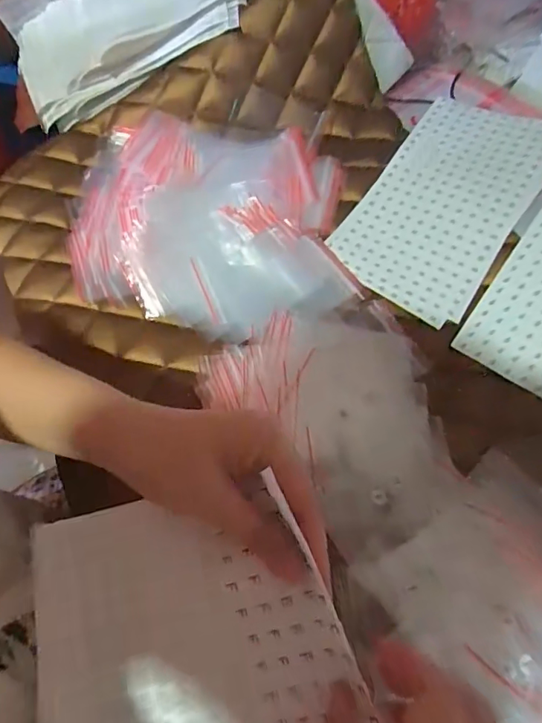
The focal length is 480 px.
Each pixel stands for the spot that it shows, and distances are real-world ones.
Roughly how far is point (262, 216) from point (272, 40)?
0.195m

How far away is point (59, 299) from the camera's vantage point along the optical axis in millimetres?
404

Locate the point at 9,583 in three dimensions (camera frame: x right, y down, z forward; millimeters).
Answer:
(-139, 118, 254)

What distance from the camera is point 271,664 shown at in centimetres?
22.3

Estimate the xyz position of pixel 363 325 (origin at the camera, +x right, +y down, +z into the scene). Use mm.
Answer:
(75, -30, 398)

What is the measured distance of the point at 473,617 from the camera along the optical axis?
299 millimetres

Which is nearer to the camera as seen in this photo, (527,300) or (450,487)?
(450,487)

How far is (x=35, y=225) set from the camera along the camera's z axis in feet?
1.447

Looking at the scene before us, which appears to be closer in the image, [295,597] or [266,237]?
[295,597]

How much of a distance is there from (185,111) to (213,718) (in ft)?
1.634

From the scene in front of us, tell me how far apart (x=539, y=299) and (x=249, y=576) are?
0.320 meters

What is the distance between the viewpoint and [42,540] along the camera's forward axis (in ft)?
1.003

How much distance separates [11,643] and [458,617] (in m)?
0.246

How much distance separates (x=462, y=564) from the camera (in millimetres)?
314

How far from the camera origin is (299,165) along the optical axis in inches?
18.30

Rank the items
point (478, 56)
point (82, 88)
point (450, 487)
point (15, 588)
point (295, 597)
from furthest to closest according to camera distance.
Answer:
1. point (478, 56)
2. point (82, 88)
3. point (450, 487)
4. point (15, 588)
5. point (295, 597)

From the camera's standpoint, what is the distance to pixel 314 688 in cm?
21.8

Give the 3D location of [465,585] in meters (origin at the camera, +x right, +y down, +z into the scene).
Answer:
(0.118, 0.135, 0.307)

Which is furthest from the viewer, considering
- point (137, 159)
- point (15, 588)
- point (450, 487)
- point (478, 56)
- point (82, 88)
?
point (478, 56)

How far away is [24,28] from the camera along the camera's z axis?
536 mm

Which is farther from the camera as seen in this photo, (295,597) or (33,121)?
(33,121)

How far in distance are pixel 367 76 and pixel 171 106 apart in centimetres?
21.3

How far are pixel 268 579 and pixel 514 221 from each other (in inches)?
14.57
